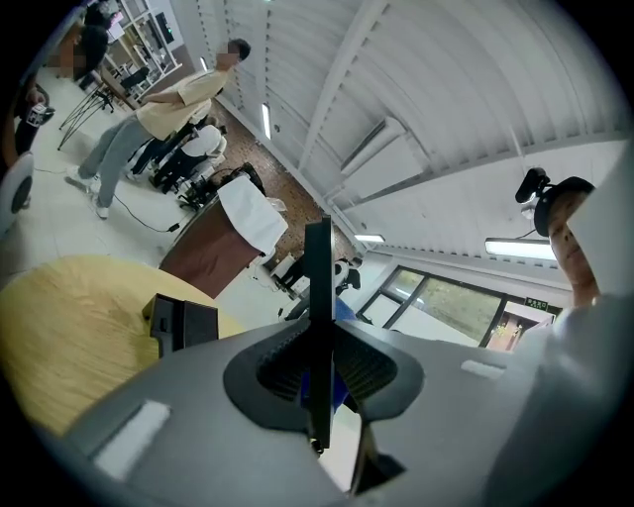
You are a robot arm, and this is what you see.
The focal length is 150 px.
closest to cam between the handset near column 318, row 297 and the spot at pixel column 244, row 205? the handset near column 318, row 297
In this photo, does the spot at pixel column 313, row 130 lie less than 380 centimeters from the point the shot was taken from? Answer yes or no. yes
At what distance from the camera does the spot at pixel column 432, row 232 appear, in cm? approximately 234.7 centimeters
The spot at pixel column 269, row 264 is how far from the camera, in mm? approximately 4031 millimeters
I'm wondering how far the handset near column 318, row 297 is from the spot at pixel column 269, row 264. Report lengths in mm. approximately 4170 millimeters
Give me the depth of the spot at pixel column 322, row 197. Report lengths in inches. approximately 177.3 inches
